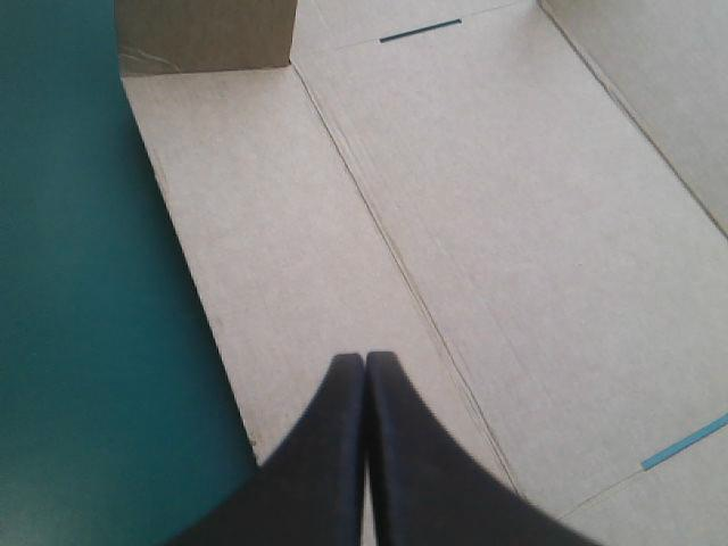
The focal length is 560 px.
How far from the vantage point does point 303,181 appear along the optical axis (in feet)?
0.985

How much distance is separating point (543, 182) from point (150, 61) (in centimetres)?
22.7

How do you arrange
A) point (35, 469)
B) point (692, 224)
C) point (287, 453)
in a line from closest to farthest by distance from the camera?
point (287, 453), point (35, 469), point (692, 224)

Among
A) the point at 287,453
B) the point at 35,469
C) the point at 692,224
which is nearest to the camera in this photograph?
the point at 287,453

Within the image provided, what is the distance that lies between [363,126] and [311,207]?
0.062 meters

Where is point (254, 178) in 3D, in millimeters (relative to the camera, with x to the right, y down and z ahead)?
(-56, -35, 297)

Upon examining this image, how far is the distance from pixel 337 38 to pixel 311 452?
311 millimetres

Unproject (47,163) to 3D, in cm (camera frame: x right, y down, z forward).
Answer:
(-16.0, -4.2, 29.1)

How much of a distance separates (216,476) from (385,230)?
0.460 feet

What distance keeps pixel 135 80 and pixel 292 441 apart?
0.284m

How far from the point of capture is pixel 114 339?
0.256 m

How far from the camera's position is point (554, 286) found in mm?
292

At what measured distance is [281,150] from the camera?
307mm

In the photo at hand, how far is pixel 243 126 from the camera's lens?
0.311 meters

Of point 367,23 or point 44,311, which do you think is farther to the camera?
point 367,23

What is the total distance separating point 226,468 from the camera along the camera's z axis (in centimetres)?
23.9

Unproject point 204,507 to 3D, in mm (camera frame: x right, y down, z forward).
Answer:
(-64, 108, 233)

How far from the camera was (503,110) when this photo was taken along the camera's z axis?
33.8 cm

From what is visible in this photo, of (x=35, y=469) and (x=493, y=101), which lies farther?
(x=493, y=101)

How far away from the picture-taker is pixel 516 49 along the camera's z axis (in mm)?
360

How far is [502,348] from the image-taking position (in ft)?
0.902

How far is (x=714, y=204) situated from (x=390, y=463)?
0.322m
